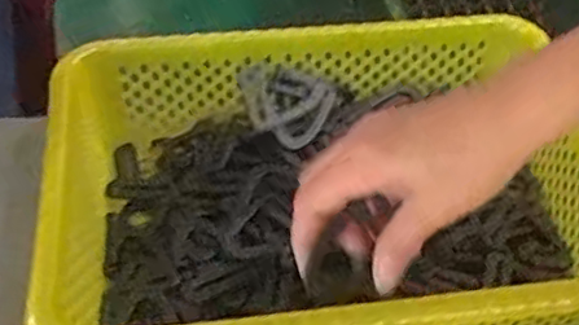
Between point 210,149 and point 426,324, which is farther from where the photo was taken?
point 210,149

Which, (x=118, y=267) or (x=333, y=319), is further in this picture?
(x=118, y=267)

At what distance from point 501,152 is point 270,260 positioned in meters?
0.207

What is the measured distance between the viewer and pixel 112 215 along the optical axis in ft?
1.805

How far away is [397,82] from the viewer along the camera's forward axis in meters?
0.603

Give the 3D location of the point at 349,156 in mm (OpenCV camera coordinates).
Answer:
(29, -3, 374)

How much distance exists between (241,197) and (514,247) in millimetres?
190

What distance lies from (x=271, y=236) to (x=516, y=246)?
165 mm

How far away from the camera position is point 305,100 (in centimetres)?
57.4

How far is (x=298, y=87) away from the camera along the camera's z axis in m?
0.584

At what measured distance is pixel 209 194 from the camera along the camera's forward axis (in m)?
0.553

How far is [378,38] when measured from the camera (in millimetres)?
578

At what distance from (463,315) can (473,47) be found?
248mm

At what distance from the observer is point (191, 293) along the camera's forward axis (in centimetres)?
49.5

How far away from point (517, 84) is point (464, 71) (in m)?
0.259

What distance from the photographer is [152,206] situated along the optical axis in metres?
0.554

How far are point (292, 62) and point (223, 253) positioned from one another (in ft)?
0.510

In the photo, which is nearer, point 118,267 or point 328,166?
point 328,166

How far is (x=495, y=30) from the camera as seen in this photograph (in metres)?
0.581

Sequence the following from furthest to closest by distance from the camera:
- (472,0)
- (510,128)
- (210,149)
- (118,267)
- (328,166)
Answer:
1. (472,0)
2. (210,149)
3. (118,267)
4. (328,166)
5. (510,128)

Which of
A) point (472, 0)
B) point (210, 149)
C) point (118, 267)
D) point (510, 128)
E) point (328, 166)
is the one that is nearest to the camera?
point (510, 128)

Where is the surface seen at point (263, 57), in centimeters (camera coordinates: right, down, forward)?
(-1.8, -7.6, 57.6)

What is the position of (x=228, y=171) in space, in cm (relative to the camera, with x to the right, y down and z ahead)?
(-4.3, 0.7, 55.8)
